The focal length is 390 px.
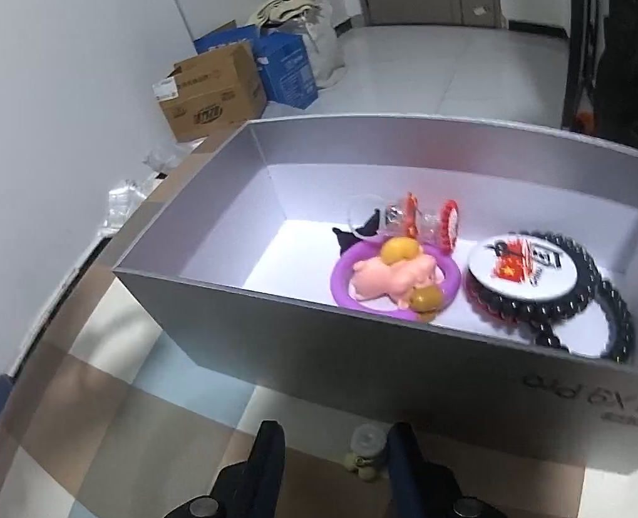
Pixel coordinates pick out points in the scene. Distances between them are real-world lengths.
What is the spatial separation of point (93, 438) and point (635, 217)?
0.828 ft

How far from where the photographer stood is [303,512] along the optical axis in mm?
105

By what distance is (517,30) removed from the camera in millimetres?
1752

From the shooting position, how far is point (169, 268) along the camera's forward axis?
0.454 feet

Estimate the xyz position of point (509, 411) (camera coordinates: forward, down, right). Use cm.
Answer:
(8.2, 3.6, 4.7)

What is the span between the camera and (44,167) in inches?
29.99

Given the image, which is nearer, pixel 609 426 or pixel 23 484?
pixel 609 426

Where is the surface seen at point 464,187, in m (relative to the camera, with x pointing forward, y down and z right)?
(0.150, -0.031, 0.059)

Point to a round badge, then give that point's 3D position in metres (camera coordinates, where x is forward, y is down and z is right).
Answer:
(524, 265), at (0.122, 0.000, 0.072)

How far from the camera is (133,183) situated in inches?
36.87

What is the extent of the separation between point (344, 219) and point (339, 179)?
0.023 metres

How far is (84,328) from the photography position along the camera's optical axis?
0.193 metres

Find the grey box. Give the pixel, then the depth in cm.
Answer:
(390, 362), 8.7 cm

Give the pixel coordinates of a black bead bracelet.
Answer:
(596,312)

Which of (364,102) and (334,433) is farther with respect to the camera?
(364,102)

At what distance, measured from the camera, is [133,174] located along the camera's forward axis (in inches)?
40.05

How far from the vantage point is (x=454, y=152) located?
5.58 inches

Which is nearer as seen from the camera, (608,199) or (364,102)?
(608,199)

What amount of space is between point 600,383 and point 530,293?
0.056 metres

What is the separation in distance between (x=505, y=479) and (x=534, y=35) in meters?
2.393
